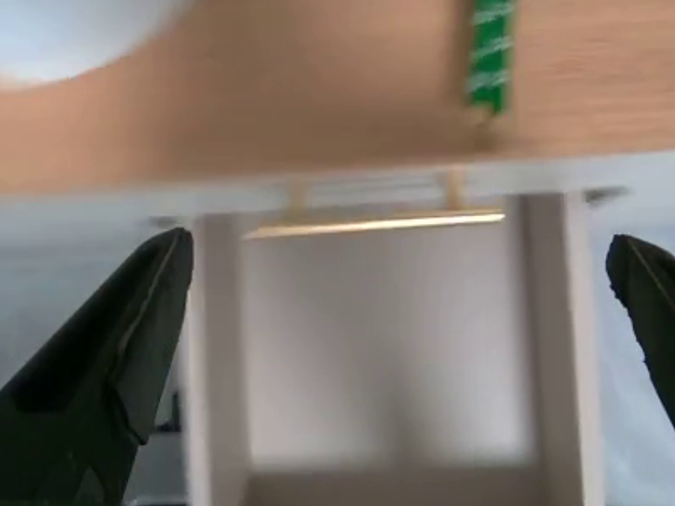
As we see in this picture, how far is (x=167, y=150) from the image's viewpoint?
0.20 m

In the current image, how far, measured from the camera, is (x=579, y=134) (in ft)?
0.61

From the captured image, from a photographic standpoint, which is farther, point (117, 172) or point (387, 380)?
point (387, 380)

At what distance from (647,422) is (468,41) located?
0.95 metres

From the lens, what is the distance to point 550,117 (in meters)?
0.19

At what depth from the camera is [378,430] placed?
0.58 m

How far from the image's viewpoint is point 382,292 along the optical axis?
1.885 feet

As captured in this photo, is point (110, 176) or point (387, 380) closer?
point (110, 176)

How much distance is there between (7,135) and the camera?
8.11 inches

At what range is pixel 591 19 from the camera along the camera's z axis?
0.624ft

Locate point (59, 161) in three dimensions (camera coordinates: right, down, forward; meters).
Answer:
(-0.100, -0.033, 0.205)

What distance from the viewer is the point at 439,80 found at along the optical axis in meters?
0.19

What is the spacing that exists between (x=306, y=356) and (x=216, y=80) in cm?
41.7

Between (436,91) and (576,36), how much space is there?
0.175 feet

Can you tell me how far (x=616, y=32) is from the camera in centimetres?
18.9

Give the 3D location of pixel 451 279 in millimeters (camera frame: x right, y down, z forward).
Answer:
(119, 27, 568)

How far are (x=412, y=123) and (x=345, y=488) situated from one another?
19.54 inches

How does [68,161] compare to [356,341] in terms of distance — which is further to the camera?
[356,341]

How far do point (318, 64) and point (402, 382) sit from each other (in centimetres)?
43.1

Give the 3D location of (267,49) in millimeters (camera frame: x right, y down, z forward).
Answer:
(-24, -72, 198)

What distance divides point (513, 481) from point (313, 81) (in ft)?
1.68
